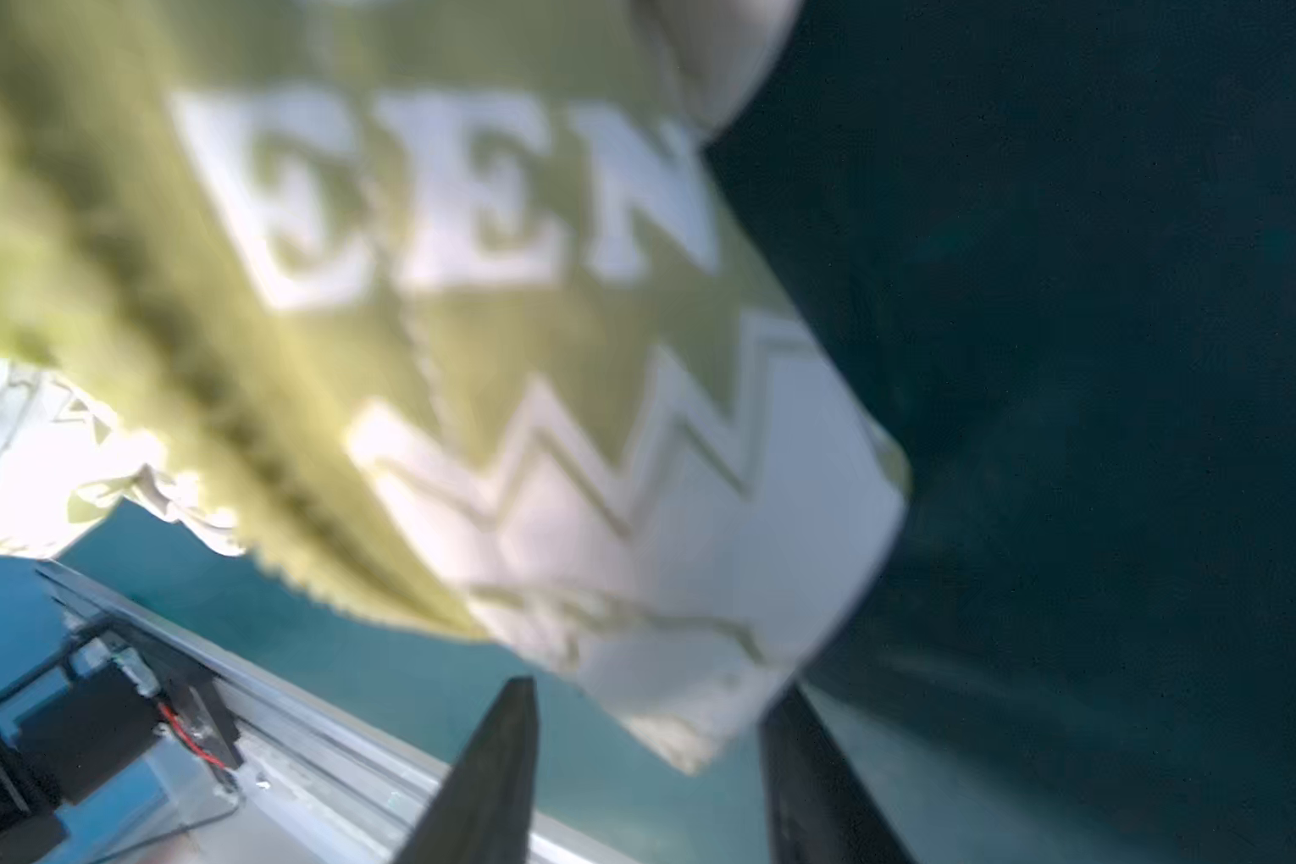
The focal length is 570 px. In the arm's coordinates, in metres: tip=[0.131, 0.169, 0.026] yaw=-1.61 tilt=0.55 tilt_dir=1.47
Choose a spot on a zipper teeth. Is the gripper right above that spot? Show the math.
Zipper teeth: pixel (2, 170)
Where the gripper would land: (681, 626)
Error right in the picture ≈ -0.027 m
Error up in the picture ≈ 0.081 m
Picture right, in the arm's axes = (cos(yaw), sin(yaw)) = (cos(-1.61), sin(-1.61)) = (-0.039, -0.999)
Picture up, in the arm's axes = (-sin(yaw), cos(yaw)) = (0.999, -0.039)
Move = error right × picture right + error up × picture up = -0.027 × (-0.039, -0.999) + 0.081 × (0.999, -0.039) = (0.082, 0.024) m
New position = tip + move = (0.131, 0.169) + (0.082, 0.024) = (0.213, 0.193) m
Distance to move = √(0.082² + 0.024²) = 0.085 m
Lined up (within 0.02 m)? 0.085 ≥ 0.02, so no
